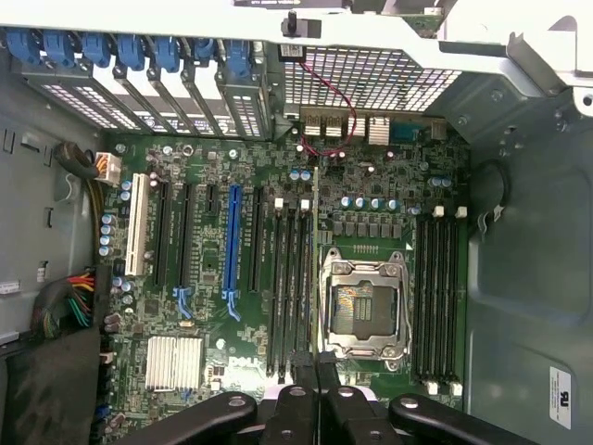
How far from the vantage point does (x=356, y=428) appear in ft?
0.261

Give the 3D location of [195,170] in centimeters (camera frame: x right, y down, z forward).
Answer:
(-8.8, -5.0, 32.2)

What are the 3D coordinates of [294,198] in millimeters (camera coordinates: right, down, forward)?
(-1, -24, 319)

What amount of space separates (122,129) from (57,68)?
97mm

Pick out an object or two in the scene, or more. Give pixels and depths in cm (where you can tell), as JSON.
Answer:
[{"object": "motherboard", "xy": [389, 182], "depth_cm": 32.4}, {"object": "CPU socket", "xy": [363, 311], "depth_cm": 31.3}, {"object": "ram", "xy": [315, 232]}]

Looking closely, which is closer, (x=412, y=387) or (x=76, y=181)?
(x=76, y=181)

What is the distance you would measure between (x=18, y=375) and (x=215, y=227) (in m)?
0.167

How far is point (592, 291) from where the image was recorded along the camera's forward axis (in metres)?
0.182

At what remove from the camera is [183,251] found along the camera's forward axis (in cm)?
31.4

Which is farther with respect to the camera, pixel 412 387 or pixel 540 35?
pixel 412 387

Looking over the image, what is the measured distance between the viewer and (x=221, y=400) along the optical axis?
0.297 ft

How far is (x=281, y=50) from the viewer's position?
0.618 feet

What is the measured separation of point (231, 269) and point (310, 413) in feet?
0.750

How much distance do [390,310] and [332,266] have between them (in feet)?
0.206

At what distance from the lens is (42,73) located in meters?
0.216

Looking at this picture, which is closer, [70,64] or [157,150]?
[70,64]

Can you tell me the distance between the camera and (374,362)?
12.31 inches

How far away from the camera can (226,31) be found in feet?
0.575
